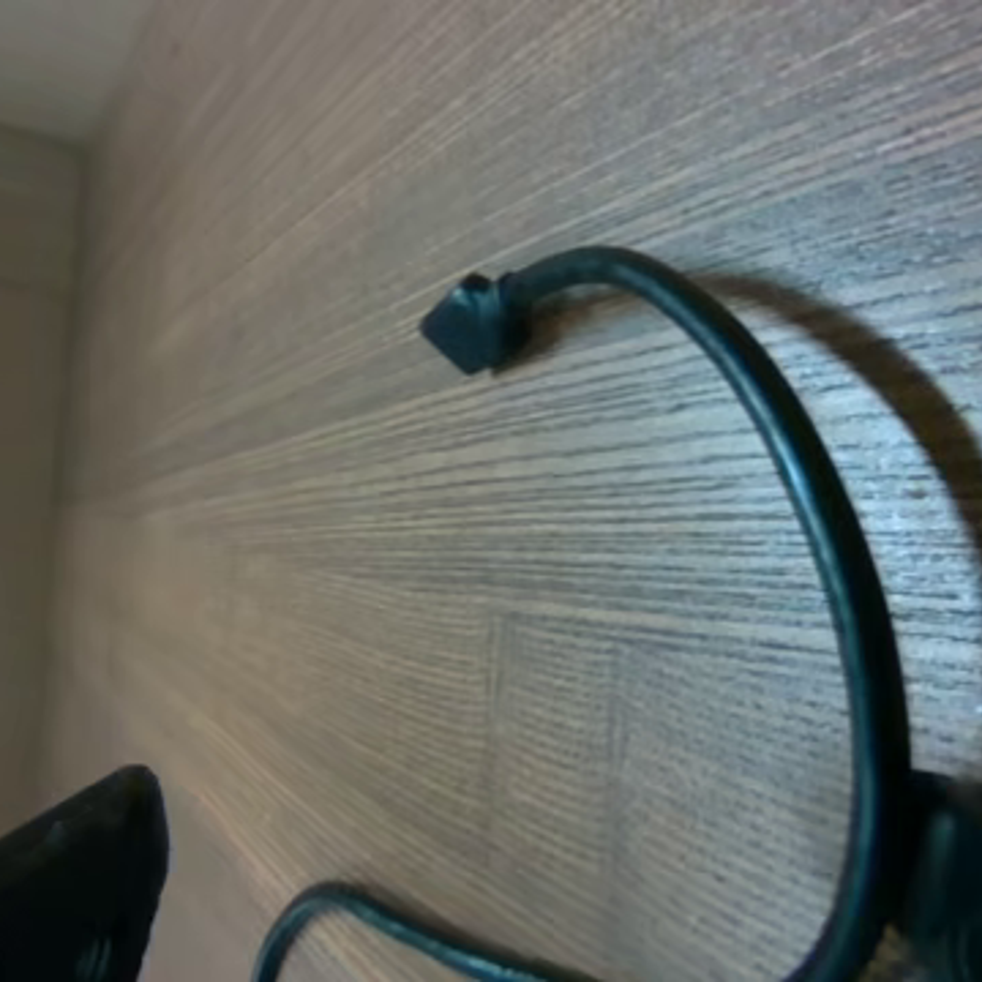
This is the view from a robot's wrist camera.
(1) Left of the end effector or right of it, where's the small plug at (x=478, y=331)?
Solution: Confirmed: left.
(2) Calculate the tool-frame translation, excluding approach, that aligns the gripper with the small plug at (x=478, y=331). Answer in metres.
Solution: Shift 0.013 metres left and 0.029 metres up.
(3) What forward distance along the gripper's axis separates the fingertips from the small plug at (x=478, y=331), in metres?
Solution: It's 0.094 metres.
